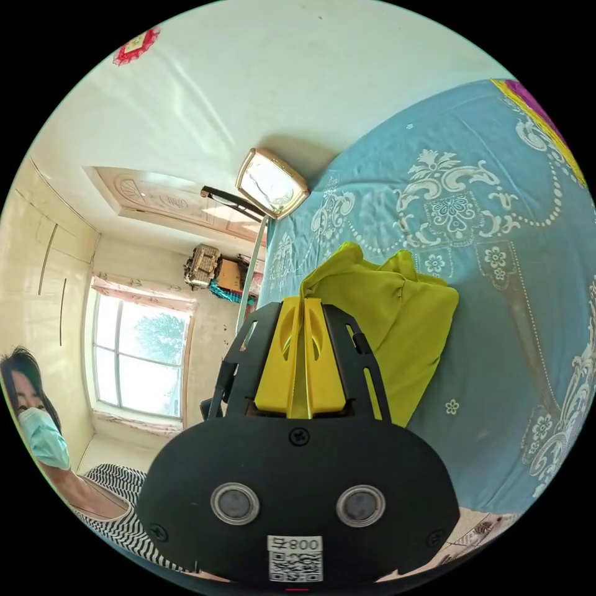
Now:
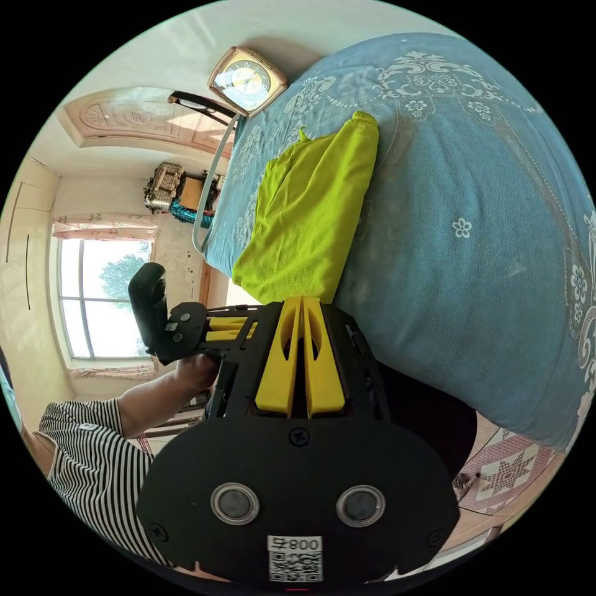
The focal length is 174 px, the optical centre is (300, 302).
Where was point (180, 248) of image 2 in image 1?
[216, 321]
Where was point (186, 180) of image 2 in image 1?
[223, 262]
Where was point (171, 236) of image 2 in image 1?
[208, 310]
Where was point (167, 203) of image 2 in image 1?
[206, 283]
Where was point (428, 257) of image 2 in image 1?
[425, 424]
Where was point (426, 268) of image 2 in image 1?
[423, 431]
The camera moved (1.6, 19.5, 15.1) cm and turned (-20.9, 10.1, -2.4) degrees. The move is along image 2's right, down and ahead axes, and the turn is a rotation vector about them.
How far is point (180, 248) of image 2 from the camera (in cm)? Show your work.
Match in image 1: (216, 321)
Lens distortion: too large to triangulate
Estimated depth: about 284.2 cm
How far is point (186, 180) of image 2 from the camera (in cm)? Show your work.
Match in image 1: (223, 262)
Lens distortion: too large to triangulate
Estimated depth: about 186.7 cm
